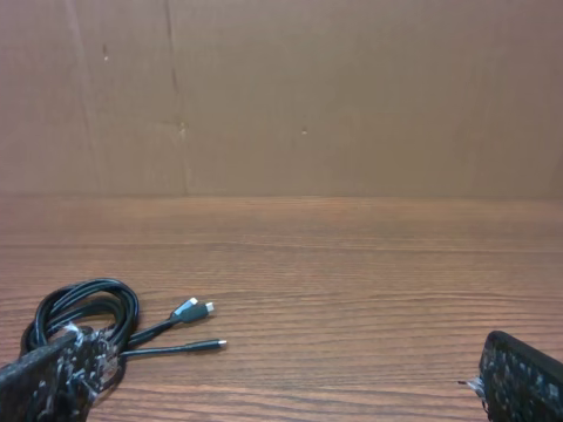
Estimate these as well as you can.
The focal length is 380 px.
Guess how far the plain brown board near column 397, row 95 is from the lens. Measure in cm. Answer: I'd say 56.7 cm.
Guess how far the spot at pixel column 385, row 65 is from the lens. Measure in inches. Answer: Depth: 21.6 in.
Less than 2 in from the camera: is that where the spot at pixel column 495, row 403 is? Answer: no
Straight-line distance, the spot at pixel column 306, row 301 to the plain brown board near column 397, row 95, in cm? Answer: Around 35.2 cm.
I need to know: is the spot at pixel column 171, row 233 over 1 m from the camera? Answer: no
